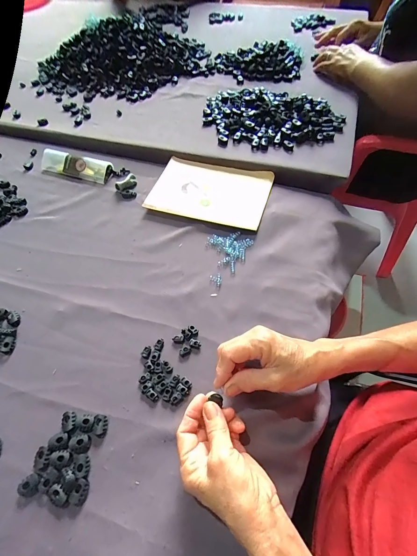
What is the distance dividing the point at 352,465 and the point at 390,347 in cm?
13.8

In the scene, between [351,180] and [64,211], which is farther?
[351,180]

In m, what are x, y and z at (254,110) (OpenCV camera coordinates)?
(0.097, -0.354, 0.597)

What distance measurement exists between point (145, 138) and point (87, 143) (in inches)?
5.58

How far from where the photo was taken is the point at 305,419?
334 millimetres

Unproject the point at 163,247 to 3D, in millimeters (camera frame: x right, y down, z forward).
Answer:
(-75, -51, 477)

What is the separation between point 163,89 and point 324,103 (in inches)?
15.76

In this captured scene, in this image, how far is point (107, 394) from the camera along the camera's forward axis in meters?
0.352

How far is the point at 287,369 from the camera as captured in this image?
10.96 inches

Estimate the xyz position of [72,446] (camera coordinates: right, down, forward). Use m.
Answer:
(-0.152, 0.189, 0.317)

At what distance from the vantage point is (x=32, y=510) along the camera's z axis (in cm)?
29.4

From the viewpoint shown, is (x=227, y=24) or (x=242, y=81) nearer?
(x=242, y=81)

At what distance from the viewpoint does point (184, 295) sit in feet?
1.373

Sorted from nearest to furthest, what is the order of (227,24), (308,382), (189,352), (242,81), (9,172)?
(308,382), (189,352), (9,172), (242,81), (227,24)

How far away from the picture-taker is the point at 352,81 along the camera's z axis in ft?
2.189

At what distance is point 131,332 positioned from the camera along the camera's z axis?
39.2 centimetres

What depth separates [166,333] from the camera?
38.6 cm

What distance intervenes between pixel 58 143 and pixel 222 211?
44.2 centimetres

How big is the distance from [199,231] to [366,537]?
422 millimetres

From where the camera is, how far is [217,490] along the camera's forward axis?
236 mm

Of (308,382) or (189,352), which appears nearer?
(308,382)

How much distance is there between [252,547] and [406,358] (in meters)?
0.231

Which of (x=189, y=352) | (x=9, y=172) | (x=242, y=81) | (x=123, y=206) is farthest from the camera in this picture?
(x=242, y=81)
